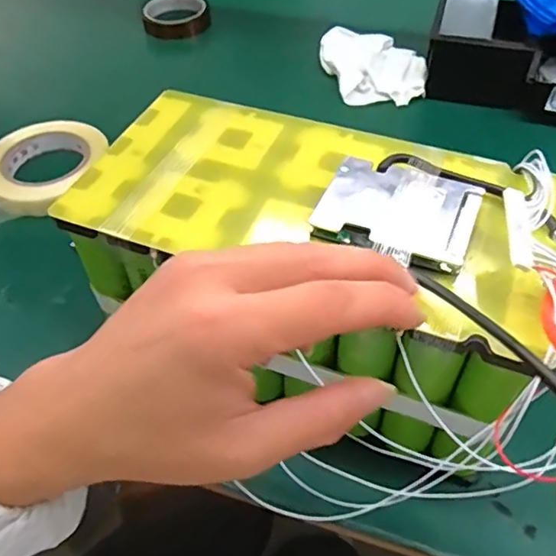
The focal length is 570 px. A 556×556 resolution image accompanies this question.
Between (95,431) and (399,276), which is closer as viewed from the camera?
(95,431)

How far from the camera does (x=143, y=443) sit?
19.2 centimetres

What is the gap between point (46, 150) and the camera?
60.1 cm

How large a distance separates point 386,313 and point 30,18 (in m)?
0.887

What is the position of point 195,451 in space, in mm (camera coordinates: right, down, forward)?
(-28, 59, 194)

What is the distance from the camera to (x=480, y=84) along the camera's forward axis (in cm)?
60.5

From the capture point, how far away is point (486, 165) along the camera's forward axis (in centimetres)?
34.1

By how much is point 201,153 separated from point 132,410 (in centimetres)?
21.1

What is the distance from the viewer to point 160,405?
0.610 ft

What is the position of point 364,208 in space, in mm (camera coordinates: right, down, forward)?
(47, -37, 306)

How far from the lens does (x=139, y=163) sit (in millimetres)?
357

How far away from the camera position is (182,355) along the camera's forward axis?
181 millimetres

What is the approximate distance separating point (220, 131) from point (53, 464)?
24.0cm

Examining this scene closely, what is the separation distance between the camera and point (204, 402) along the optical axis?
0.186 metres

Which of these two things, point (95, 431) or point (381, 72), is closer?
point (95, 431)

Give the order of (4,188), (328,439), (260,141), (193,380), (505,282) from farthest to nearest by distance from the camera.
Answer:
1. (4,188)
2. (260,141)
3. (505,282)
4. (328,439)
5. (193,380)

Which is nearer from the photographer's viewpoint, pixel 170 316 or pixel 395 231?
pixel 170 316

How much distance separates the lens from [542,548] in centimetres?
34.0

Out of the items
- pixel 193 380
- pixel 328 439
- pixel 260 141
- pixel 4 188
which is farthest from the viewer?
pixel 4 188

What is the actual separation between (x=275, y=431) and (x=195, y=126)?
24.3 centimetres

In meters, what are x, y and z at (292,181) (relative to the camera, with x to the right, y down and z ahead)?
(0.009, -0.058, 0.340)

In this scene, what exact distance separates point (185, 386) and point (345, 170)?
0.612 feet

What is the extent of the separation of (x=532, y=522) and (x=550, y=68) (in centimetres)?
49.5
